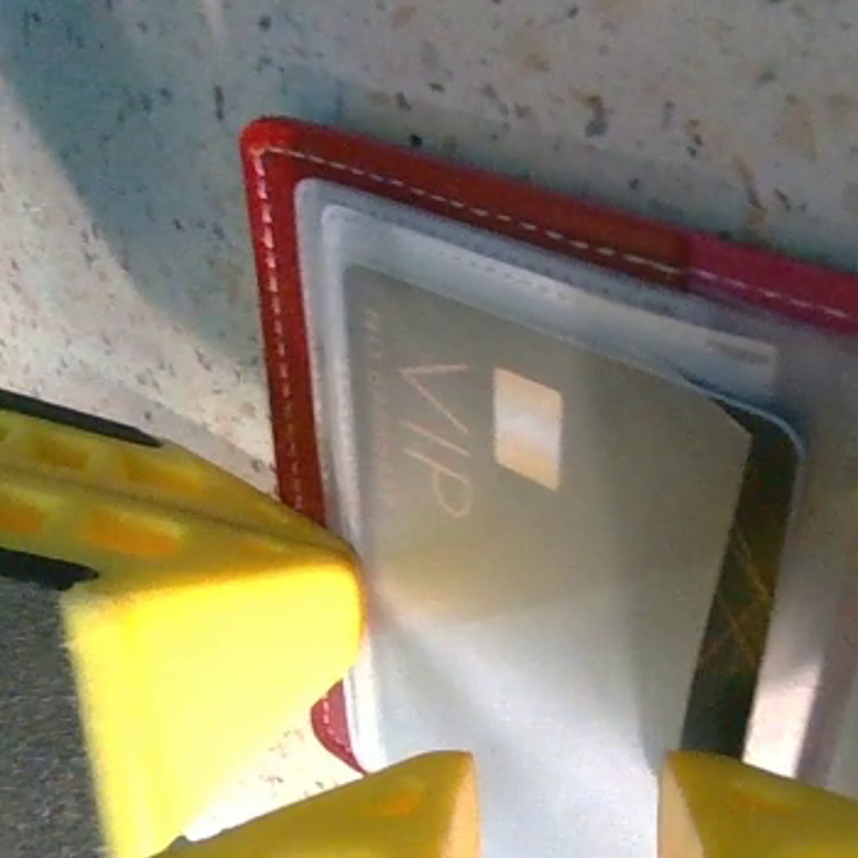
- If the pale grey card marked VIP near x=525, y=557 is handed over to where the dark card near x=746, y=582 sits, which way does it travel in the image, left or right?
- right
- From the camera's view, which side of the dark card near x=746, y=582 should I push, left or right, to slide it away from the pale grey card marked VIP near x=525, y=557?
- left
